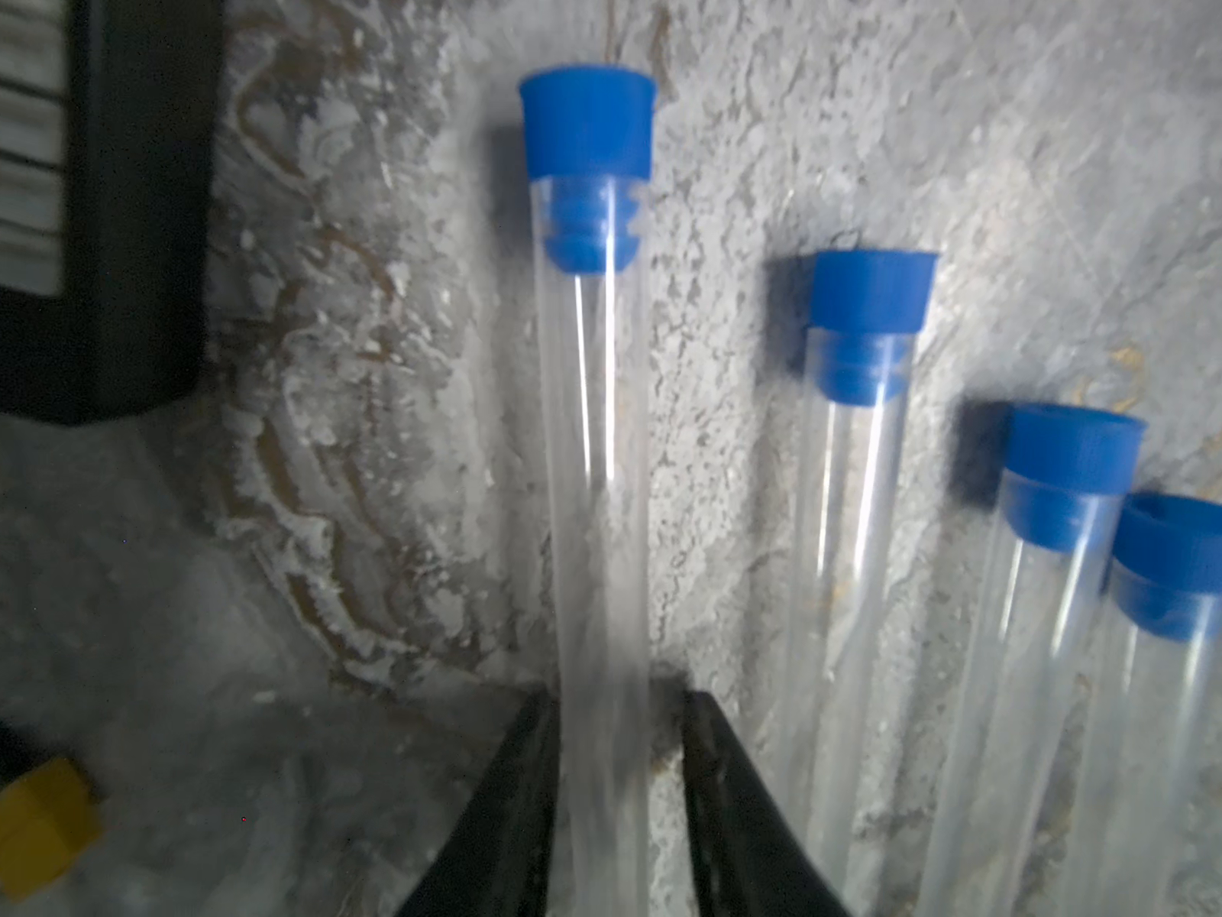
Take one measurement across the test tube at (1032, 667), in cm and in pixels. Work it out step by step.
Physical span ≈ 2.2 cm
Endpoints: (966, 655), (1075, 676)
Span in the image = √((1075 - 966)² + (676 - 655)²) = 111 px
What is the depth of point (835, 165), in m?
0.077
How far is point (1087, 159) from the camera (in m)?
0.078
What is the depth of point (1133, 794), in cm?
10.8
